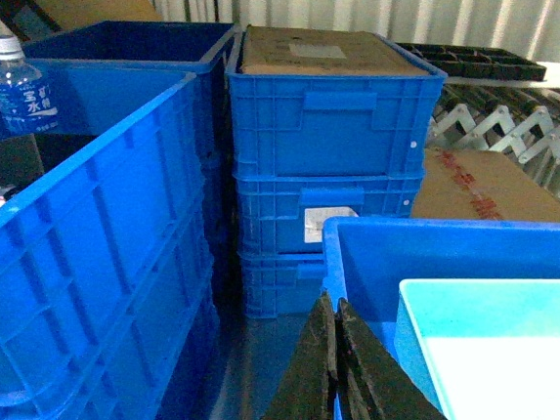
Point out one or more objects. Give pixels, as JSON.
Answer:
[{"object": "water bottle", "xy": [18, 85]}]

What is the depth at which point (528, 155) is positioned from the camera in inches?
43.14

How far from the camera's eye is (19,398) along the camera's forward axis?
268 mm

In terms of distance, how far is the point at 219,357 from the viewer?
2.352 feet

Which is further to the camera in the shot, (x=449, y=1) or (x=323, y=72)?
(x=449, y=1)

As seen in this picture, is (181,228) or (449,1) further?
(449,1)

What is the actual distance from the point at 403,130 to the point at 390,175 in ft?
0.241

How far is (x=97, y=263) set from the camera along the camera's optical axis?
0.339 meters

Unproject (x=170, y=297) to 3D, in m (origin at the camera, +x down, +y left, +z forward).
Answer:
(0.113, 0.141, 0.515)

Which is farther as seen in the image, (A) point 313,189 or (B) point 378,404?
(A) point 313,189

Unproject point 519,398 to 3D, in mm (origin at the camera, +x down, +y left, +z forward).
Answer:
(223, -283, 451)

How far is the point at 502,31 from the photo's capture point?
147.8cm

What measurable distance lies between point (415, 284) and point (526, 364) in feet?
0.608

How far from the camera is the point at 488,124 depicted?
1.060 metres

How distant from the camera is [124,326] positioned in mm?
389

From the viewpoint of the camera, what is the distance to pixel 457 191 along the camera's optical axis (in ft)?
2.853

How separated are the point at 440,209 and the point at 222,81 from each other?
49.1cm

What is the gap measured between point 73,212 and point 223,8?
4.398 ft
